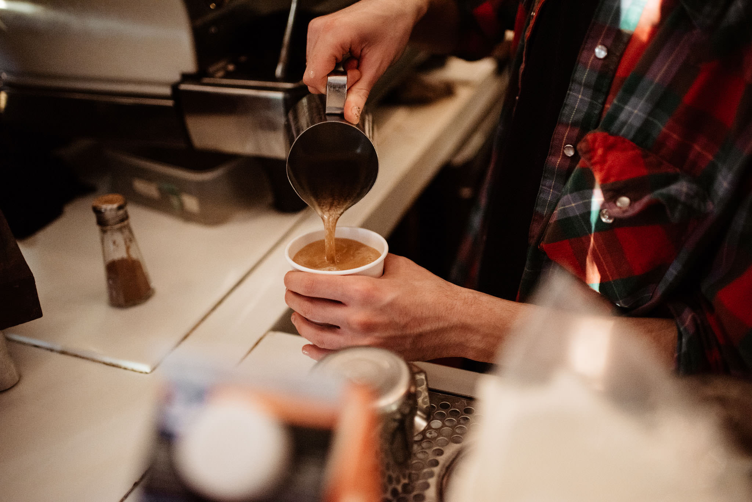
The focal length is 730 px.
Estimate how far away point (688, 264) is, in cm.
58.7
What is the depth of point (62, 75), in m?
0.87
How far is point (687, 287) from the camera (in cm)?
61.4
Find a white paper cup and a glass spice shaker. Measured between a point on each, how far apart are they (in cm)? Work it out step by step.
White paper cup: pixel (344, 234), depth ~ 65.9 cm
Glass spice shaker: pixel (120, 253), depth ~ 72.3 cm
Gap across the image ~ 22.6 cm
Depth gap = 72.3 - 65.9 = 6.4 cm
Straight-line distance = sqrt(gap across the image**2 + depth gap**2) = sqrt(22.6**2 + 6.4**2) = 23.5 cm
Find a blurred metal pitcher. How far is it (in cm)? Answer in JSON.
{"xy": [329, 150], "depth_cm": 65.8}
